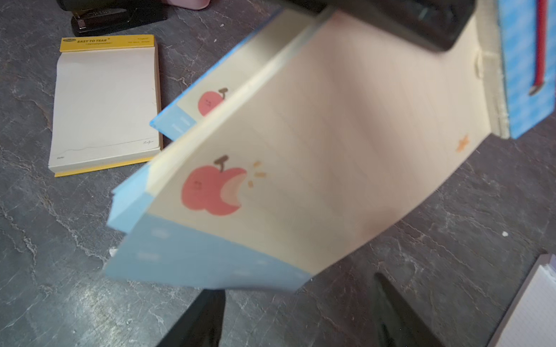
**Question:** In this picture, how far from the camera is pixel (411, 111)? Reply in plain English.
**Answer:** Looking through the camera, pixel (411, 111) is about 77 mm away.

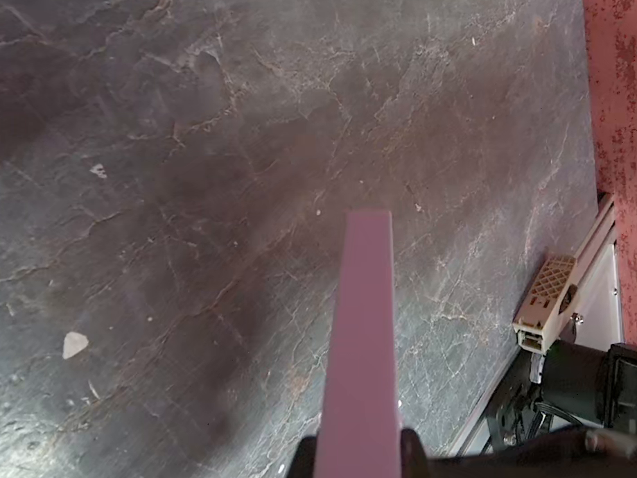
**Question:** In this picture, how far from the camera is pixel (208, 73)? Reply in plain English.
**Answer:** Looking through the camera, pixel (208, 73) is about 203 mm away.

